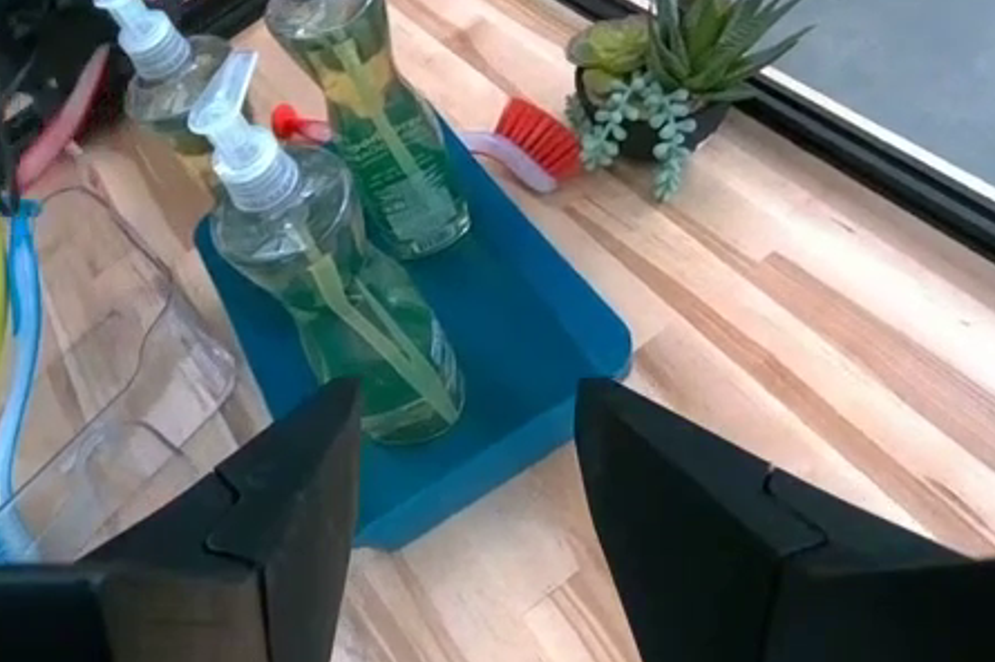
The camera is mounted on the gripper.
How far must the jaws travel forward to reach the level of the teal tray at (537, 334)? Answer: 30.9 centimetres more.
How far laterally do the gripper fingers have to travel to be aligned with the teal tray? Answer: Estimate: 6.7 centimetres right.
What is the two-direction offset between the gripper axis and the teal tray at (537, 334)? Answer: Shift 6.7 centimetres right and 13.3 centimetres down.
